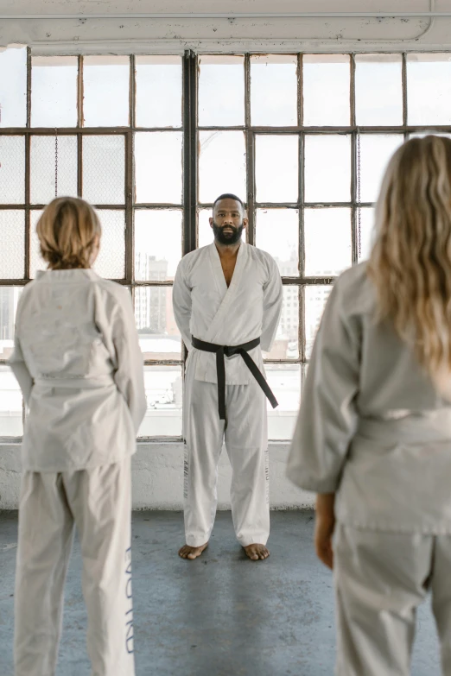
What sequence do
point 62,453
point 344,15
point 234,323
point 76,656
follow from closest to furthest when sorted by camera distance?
point 62,453, point 76,656, point 234,323, point 344,15

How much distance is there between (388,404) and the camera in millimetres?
1084

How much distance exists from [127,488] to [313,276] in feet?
7.68

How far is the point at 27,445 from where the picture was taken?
1665 millimetres

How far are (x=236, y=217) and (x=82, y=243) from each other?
1.56m

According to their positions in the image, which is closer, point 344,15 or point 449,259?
point 449,259

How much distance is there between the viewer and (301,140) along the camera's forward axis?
3.68 m

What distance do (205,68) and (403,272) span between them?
3.07 m

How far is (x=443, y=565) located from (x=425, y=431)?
235 millimetres

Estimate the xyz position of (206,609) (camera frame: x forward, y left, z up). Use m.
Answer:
(2.36, 0.07, -1.09)

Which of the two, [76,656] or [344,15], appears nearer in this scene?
[76,656]

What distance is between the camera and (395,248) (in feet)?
3.48

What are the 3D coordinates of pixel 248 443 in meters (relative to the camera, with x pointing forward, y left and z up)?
(3.03, -0.12, -0.54)

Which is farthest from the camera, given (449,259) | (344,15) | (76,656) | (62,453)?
(344,15)

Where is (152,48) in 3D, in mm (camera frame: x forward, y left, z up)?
(3588, 442, 1752)

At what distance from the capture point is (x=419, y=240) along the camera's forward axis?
3.45 feet

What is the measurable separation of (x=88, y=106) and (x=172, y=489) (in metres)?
2.42

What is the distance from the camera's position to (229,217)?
3090mm

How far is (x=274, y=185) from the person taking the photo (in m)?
3.70

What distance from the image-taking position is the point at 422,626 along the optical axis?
222 cm

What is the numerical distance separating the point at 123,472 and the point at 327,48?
9.90 ft

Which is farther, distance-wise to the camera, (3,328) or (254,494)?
(3,328)

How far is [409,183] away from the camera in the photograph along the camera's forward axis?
1.06 metres
